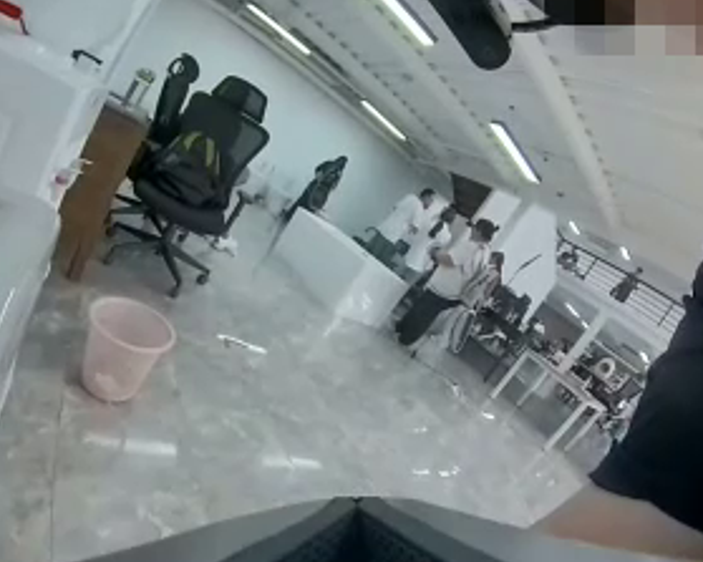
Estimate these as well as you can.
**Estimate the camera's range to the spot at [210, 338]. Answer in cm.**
178.0 centimetres

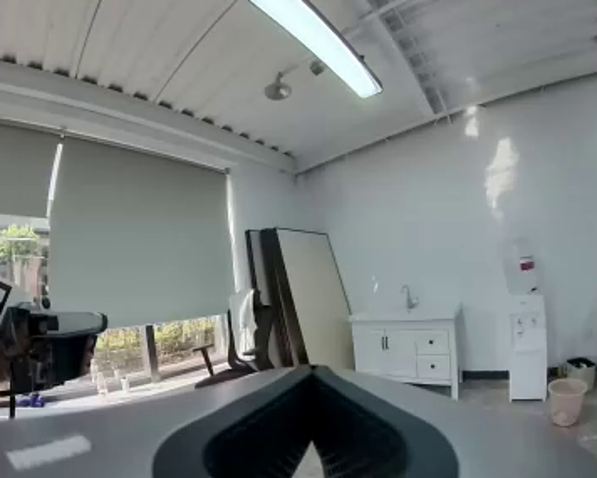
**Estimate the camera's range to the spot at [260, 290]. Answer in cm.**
266.6 centimetres

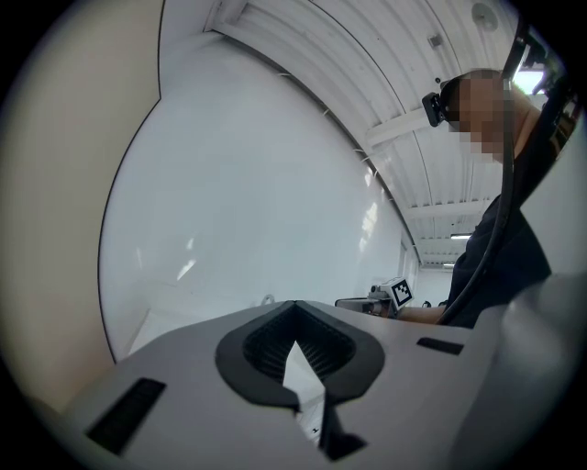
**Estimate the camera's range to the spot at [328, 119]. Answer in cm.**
123.6 centimetres

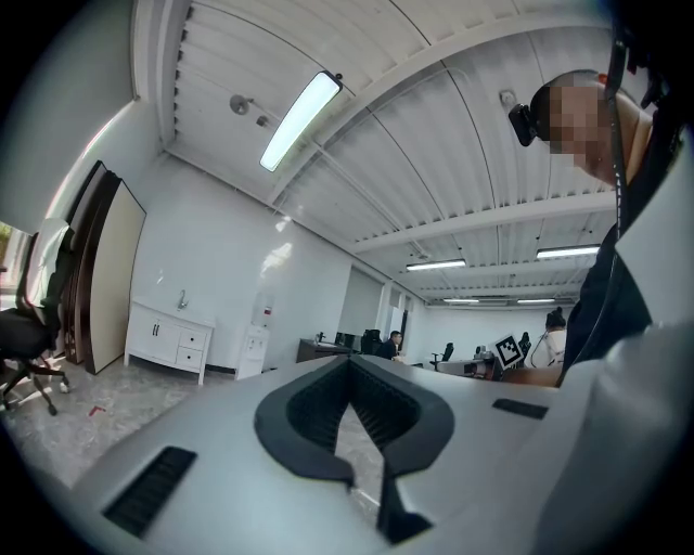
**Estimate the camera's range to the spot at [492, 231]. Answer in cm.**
208.5 centimetres

